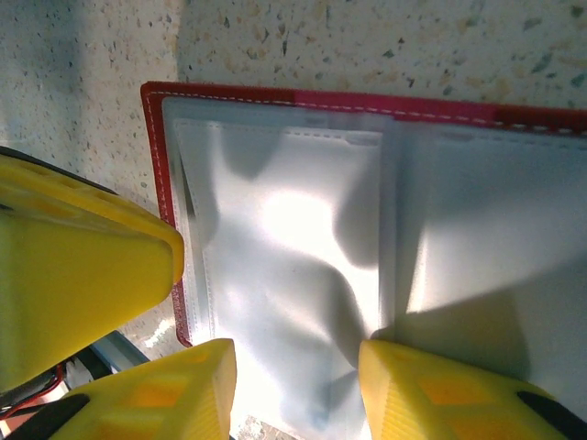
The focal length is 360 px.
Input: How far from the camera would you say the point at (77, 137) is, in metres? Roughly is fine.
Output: It's 0.17 m away.
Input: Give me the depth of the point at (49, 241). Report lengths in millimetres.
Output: The camera is 68 mm from the point at (49, 241).
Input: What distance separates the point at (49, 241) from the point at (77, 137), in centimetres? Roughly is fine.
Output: About 13 cm.
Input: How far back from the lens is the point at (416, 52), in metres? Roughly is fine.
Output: Depth: 0.07 m.
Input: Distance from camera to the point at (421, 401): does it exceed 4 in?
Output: no
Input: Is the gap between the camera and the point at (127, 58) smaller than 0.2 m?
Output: yes
